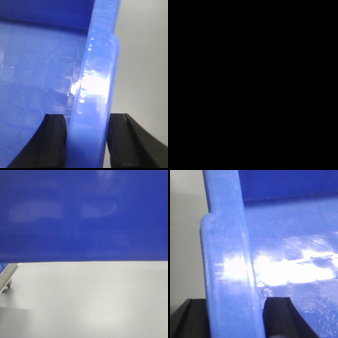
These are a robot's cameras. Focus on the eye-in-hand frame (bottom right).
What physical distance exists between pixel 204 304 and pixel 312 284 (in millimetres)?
187

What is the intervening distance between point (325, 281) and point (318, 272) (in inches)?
0.59

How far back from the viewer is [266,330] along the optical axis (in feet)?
0.30

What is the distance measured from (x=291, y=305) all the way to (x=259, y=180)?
0.663 feet

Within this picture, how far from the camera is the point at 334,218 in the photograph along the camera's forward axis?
11.74 inches

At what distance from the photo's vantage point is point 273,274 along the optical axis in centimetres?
28.1

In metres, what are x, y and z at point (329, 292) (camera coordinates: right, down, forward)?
(0.087, 0.045, 0.265)

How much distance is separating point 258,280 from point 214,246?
209mm

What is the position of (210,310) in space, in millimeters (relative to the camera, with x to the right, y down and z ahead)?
(-16, 21, 82)

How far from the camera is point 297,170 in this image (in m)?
0.27

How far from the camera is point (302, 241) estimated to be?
28.9 cm

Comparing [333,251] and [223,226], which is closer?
[223,226]

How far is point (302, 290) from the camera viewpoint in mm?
271

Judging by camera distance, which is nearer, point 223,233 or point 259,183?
point 223,233

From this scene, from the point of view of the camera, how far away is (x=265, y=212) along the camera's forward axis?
0.948 feet

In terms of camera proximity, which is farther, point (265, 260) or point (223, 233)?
point (265, 260)

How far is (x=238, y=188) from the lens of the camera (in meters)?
0.10

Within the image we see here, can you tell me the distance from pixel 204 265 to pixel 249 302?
24 millimetres

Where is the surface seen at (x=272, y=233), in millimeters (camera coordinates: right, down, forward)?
(23, -26, 272)

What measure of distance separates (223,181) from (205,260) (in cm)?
4.2

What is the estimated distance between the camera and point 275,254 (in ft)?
0.91
